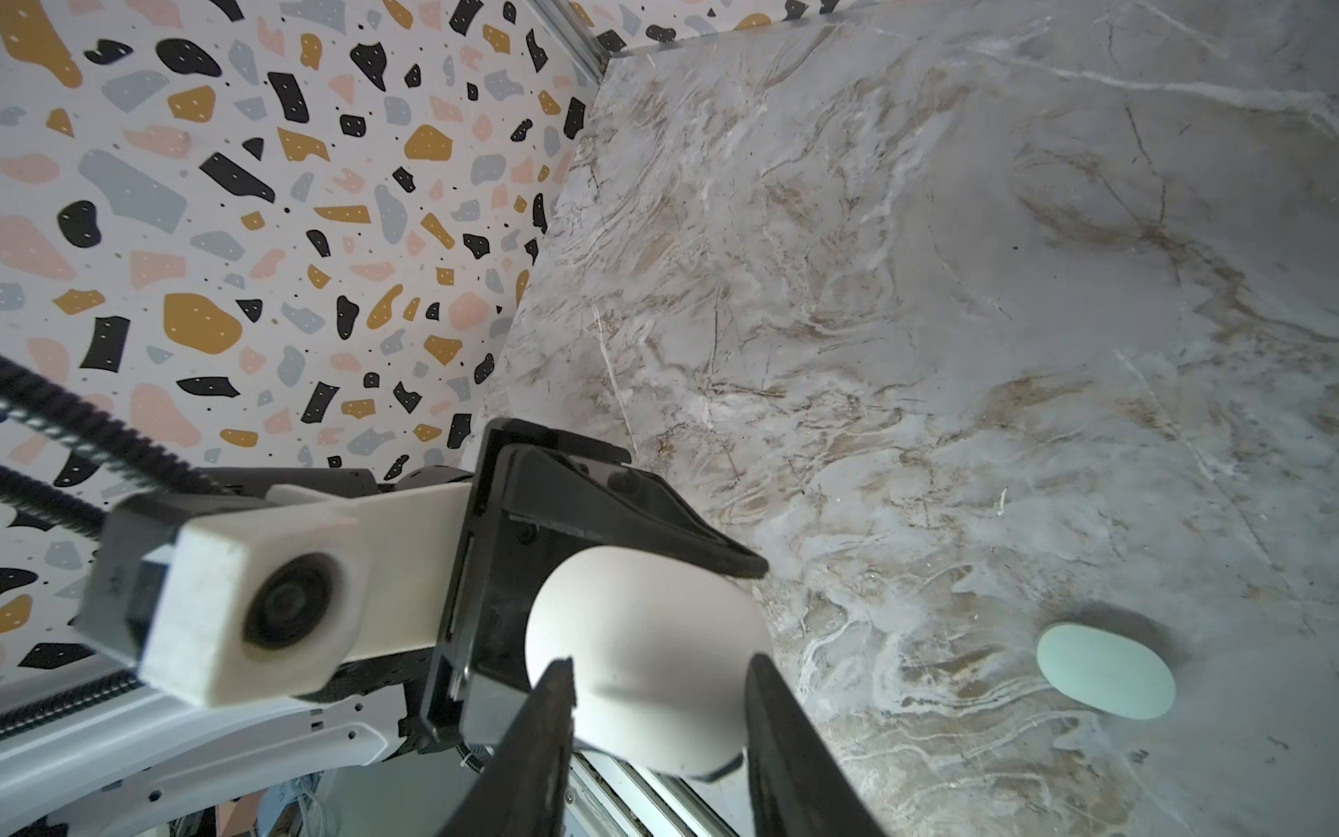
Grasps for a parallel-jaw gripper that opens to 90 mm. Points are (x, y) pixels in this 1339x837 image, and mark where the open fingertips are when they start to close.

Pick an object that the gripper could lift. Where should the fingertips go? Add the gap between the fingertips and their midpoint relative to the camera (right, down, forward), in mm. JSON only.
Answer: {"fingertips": [[1088, 719], [1104, 609]], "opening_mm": 62, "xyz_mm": [265, 142, 284]}

